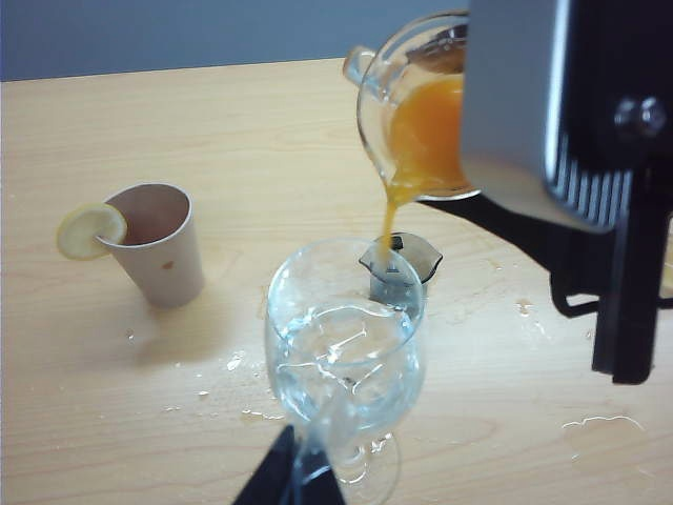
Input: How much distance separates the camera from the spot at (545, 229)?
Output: 17.1 cm
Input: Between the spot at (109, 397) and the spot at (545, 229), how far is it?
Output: 35.2 cm
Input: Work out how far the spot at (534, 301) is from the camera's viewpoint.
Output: 43.6 cm
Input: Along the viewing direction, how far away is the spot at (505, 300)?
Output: 43.7 cm
